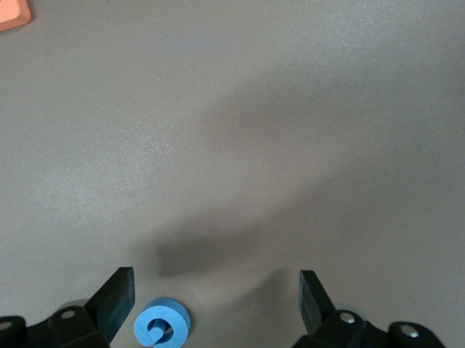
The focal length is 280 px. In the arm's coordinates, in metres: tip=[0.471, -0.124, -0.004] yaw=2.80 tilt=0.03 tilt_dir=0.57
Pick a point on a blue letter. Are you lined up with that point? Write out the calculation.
Blue letter: at (161, 325)
Spot straight below the gripper: (217, 280)
Error right in the image ≈ -0.034 m
Error up in the image ≈ -0.026 m
Image right, in the arm's axes = (cos(yaw), sin(yaw)) = (cos(2.80), sin(2.80)) = (-0.942, 0.335)
Image up, in the arm's axes = (-sin(yaw), cos(yaw)) = (-0.335, -0.942)
Move = error right × image right + error up × image up = -0.034 × (-0.942, 0.335) + (-0.026) × (-0.335, -0.942) = (0.041, 0.013) m
Target = tip + move = (0.471, -0.124) + (0.041, 0.013) = (0.512, -0.111) m
Length of the move = √(0.041² + 0.013²) = 0.043 m
Lined up (within 0.02 m)? 0.043 ≥ 0.02, so no
